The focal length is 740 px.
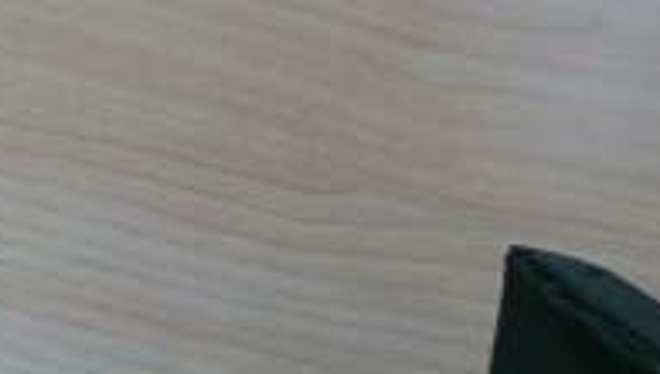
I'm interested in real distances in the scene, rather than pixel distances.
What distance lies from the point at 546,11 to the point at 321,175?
10.6 cm

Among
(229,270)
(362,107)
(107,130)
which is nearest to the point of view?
(229,270)

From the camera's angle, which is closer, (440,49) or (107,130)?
(107,130)

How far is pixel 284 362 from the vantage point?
162 mm

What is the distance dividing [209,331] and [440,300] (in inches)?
2.16

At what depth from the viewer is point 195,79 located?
214 millimetres

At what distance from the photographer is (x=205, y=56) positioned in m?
0.221

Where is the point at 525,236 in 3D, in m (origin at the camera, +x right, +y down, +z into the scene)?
(0.047, 0.013, 0.197)

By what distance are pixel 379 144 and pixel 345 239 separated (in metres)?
0.035

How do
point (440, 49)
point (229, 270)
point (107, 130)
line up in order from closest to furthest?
point (229, 270) < point (107, 130) < point (440, 49)

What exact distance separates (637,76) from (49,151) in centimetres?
17.4

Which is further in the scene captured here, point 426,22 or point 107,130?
point 426,22

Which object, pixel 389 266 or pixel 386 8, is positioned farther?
pixel 386 8

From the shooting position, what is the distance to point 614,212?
207 millimetres

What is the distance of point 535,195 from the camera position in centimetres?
20.7

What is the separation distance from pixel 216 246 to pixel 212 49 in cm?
7.2

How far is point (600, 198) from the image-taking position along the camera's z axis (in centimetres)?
21.0

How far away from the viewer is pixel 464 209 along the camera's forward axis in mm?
200

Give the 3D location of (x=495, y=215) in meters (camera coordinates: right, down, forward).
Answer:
(0.040, 0.008, 0.200)

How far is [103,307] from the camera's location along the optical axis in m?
0.162

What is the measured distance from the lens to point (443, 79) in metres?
0.231

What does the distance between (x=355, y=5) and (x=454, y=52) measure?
35 mm

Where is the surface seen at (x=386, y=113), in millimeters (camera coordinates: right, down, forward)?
(14, -20, 218)
